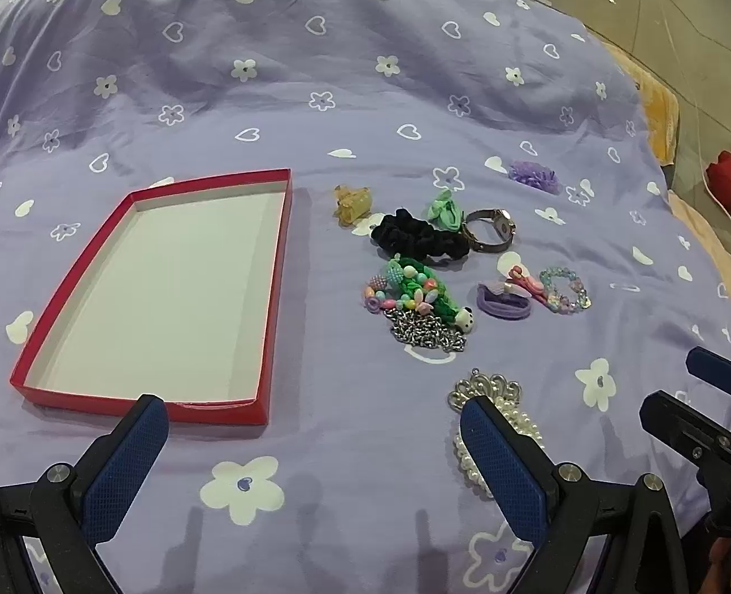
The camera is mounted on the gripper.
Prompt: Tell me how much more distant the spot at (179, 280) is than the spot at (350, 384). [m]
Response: 0.062 m

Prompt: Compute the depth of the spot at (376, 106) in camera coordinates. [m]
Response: 0.519 m

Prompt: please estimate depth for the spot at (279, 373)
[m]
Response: 0.215 m

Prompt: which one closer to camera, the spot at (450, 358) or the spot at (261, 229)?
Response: the spot at (450, 358)

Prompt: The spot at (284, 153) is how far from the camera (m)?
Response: 0.425 m

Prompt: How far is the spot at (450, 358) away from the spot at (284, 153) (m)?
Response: 0.340 m

